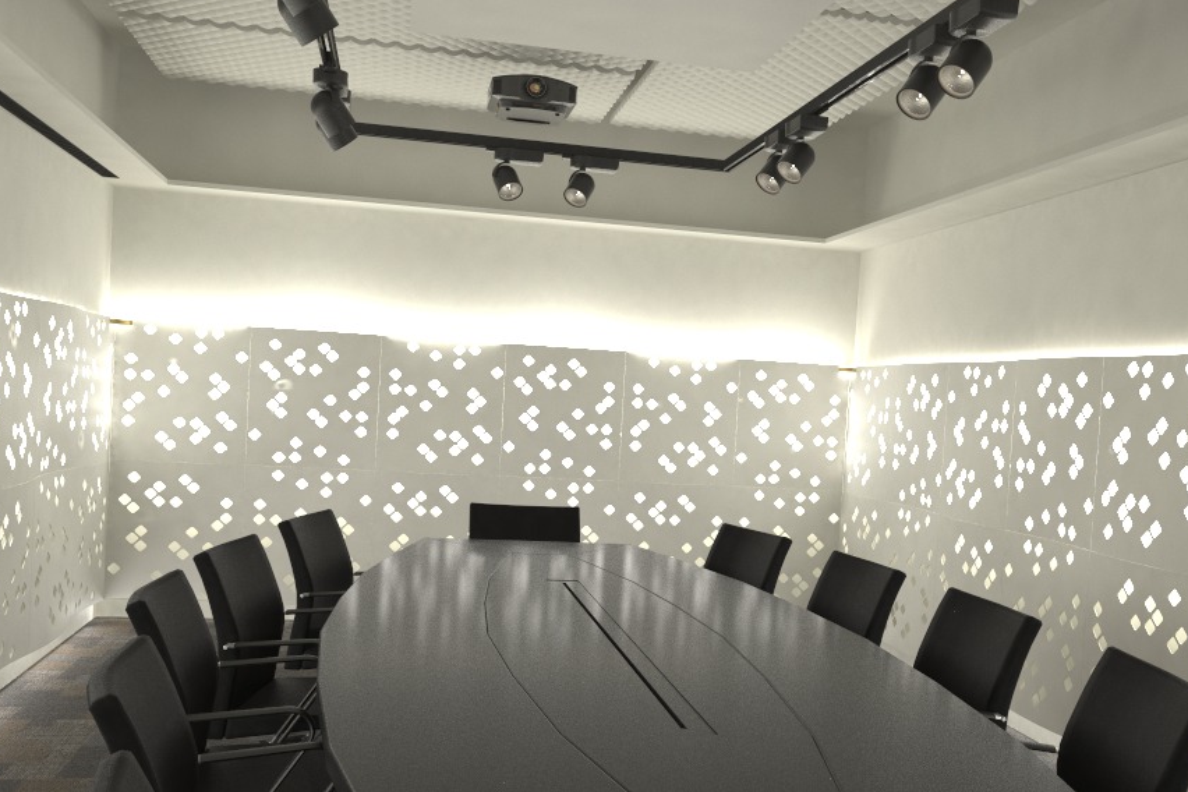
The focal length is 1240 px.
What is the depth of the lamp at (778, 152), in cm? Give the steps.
Opposite edges: (802, 142), (765, 193)
Actual span: about 20.5 cm
Apparent span = sqrt((802 - 765)^2 + (193 - 142)^2) = 63 px
Depth = focal length * actual span / apparent span = 1240 * 20.5 / 63 = 403.5 cm
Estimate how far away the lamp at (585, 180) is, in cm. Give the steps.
Opposite edges: (570, 163), (619, 163)
Actual span: about 18.3 cm
Apparent span = 619 - 570 = 49 px
Depth = focal length * actual span / apparent span = 1240 * 18.3 / 49 = 463.1 cm
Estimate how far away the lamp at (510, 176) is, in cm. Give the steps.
Opposite edges: (512, 148), (512, 200)
Actual span: about 19.1 cm
Apparent span = 200 - 148 = 52 px
Depth = focal length * actual span / apparent span = 1240 * 19.1 / 52 = 455.5 cm
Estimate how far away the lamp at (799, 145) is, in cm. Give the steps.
Opposite edges: (816, 114), (788, 182)
Actual span: about 22.9 cm
Apparent span = sqrt((816 - 788)^2 + (182 - 114)^2) = 74 px
Depth = focal length * actual span / apparent span = 1240 * 22.9 / 74 = 383.7 cm
